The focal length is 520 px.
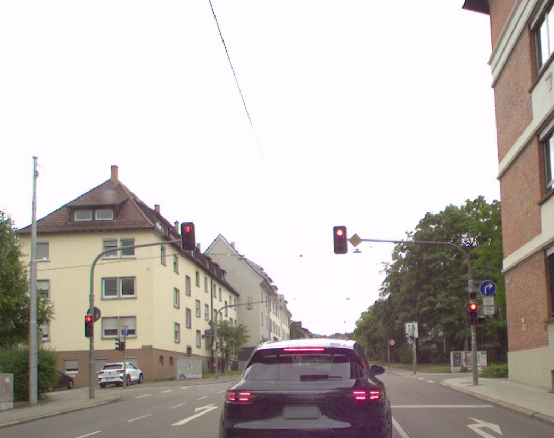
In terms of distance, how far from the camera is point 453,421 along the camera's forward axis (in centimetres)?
978

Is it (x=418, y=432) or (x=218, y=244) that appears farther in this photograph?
(x=218, y=244)

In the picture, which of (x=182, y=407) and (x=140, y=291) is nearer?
(x=182, y=407)

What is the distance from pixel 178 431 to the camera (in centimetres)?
968

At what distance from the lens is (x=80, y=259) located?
40.2 meters

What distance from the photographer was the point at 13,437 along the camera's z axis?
1065 centimetres

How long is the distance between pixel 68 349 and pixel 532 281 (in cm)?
3308

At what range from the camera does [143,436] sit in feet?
30.8

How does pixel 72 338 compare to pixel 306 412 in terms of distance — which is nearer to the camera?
pixel 306 412

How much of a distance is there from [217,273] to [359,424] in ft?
191

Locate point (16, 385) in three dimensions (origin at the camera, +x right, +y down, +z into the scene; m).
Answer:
(-8.83, 5.65, 17.89)

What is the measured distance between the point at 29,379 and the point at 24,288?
556cm

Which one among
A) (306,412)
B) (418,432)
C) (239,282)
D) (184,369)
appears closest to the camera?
(306,412)

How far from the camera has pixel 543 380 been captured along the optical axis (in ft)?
48.7

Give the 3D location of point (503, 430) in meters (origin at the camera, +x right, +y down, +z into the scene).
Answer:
(4.16, 3.76, 8.53)

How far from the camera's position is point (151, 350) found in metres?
37.7

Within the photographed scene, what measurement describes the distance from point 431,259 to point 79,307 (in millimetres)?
26742

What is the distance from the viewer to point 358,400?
5075 mm

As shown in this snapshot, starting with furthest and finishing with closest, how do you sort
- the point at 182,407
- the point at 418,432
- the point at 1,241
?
the point at 1,241
the point at 182,407
the point at 418,432

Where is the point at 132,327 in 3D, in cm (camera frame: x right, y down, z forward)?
(-1042, 794, 3831)

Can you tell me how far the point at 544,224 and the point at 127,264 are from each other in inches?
1217

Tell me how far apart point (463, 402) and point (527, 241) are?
639 cm

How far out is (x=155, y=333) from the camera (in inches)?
1510
